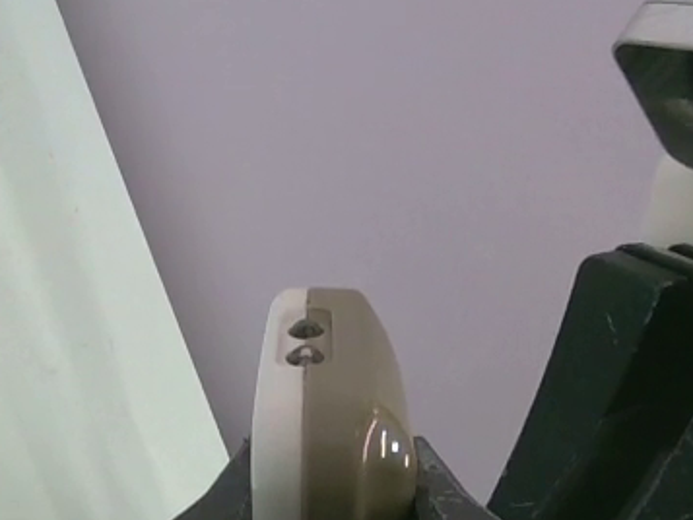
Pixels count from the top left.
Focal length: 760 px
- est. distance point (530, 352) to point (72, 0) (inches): 24.7
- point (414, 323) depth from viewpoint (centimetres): 81.6
